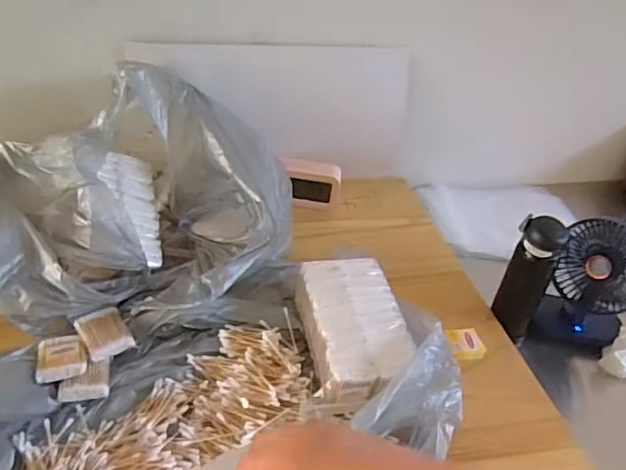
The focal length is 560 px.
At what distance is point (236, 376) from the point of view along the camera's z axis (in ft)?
2.309

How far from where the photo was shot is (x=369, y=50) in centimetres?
108.5

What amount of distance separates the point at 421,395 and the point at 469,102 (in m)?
0.735

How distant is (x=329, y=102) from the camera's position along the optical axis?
114.8 cm

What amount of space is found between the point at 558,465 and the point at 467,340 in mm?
195

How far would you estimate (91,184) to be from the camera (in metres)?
0.774

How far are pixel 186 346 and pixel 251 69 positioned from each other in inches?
23.90

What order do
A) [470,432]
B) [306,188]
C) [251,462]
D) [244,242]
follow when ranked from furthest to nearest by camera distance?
[306,188] > [244,242] > [470,432] > [251,462]

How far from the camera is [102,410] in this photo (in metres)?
0.667

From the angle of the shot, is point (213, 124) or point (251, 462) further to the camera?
point (213, 124)

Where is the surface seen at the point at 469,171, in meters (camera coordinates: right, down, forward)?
(0.347, -0.141, 1.237)

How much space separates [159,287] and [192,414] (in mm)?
200

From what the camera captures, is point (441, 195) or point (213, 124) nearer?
point (213, 124)

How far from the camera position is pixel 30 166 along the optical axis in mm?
844

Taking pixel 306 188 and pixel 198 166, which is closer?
pixel 198 166

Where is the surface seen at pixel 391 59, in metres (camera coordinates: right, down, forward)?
(0.153, -0.341, 1.079)

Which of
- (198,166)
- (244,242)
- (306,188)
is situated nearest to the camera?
(244,242)

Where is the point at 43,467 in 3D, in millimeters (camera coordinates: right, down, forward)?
(-288, 248, 594)

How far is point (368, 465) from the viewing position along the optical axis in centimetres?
30.5

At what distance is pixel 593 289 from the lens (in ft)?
2.939

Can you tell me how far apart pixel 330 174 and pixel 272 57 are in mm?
284

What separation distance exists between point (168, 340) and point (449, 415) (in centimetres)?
38.6

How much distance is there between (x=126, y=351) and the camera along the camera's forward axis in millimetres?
737
